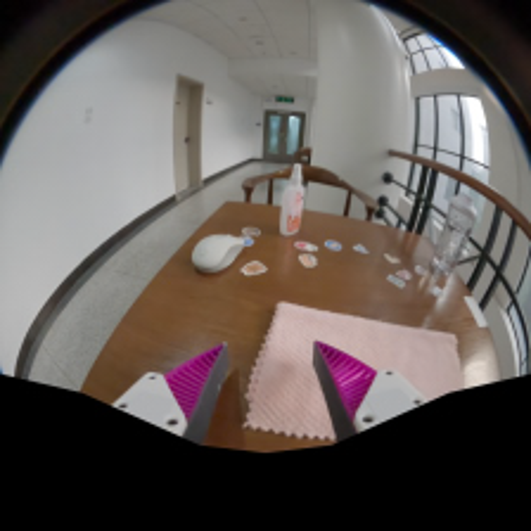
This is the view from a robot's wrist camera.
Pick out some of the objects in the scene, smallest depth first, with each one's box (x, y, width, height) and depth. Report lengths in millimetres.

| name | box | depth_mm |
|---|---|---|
| pink cloth | [244, 303, 221, 138] | 169 |
| white computer mouse | [192, 235, 52, 38] | 314 |
| small sticker | [242, 261, 26, 14] | 341 |
| small sticker | [299, 254, 19, 14] | 375 |
| clear plastic bottle | [280, 164, 23, 71] | 398 |
| small sticker | [325, 239, 16, 12] | 428 |
| wooden chair | [242, 166, 137, 54] | 1057 |

